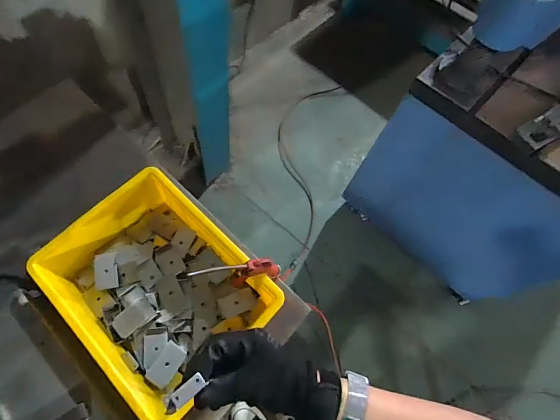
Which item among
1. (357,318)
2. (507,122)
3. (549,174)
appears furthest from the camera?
(357,318)

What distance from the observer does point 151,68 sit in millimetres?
1161

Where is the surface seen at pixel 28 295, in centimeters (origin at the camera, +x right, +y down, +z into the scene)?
(-42.6, 14.4, 55.1)

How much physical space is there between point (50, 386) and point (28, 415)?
41 mm

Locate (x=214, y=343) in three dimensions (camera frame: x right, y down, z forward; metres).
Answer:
(-0.065, 0.128, 0.337)

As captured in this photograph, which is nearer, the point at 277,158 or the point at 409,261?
the point at 409,261

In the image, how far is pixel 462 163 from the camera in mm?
988

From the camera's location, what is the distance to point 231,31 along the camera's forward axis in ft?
5.249

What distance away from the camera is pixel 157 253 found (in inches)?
24.78

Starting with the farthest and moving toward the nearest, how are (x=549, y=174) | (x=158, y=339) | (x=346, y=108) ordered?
1. (x=346, y=108)
2. (x=549, y=174)
3. (x=158, y=339)

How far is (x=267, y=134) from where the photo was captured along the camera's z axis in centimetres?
164.0

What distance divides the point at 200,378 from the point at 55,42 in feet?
4.129

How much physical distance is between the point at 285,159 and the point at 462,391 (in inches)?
42.92

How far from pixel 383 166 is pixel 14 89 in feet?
4.267

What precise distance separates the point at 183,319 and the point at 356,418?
1.135ft

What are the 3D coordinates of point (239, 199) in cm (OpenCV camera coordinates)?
(-18.4, -4.9, 151.0)

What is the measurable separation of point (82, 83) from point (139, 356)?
44.02 inches

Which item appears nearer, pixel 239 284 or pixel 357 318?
pixel 239 284

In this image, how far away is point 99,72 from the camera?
4.018ft

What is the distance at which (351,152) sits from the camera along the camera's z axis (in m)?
1.646

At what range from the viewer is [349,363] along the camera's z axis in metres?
1.356

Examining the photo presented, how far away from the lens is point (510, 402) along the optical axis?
1276mm

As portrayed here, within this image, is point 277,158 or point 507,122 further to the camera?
point 277,158
